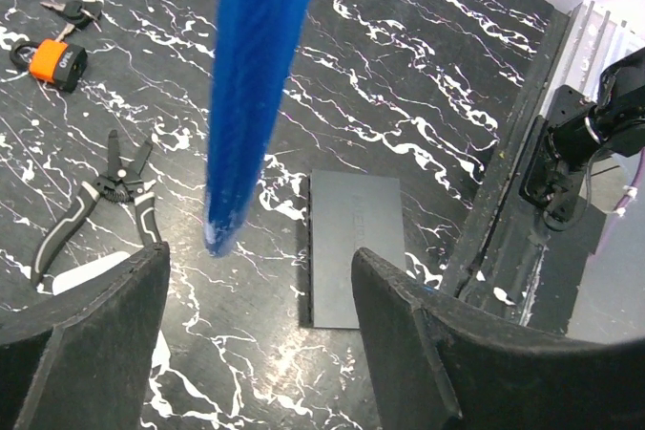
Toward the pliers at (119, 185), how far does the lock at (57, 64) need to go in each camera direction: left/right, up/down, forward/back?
Right 6.5 cm, down 12.2 cm, back 0.3 cm.

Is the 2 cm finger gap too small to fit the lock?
Yes.

